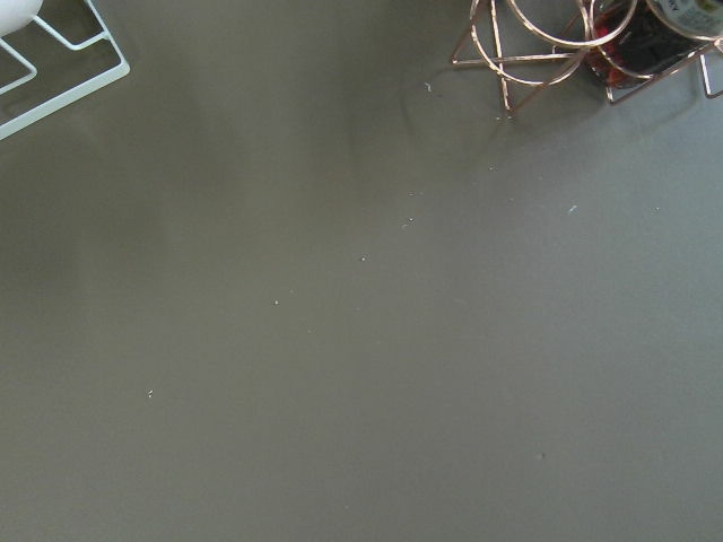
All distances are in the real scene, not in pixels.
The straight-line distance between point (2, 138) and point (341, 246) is 25.5 cm.
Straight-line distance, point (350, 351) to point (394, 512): 12.4 cm.
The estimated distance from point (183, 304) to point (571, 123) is 33.6 cm.
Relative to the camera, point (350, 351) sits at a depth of 39.4 cm.
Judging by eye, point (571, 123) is 42.8 cm from the camera.
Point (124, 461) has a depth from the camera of 37.5 cm.
